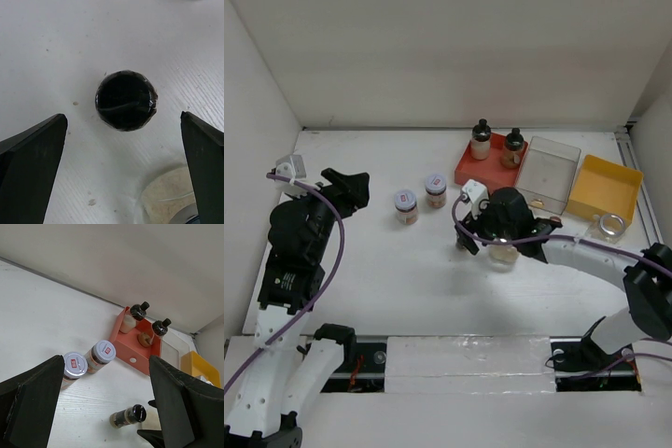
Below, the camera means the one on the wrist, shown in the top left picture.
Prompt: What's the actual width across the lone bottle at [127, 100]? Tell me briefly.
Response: roughly 41 mm

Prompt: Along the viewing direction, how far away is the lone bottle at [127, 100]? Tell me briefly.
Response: That's 149 mm.

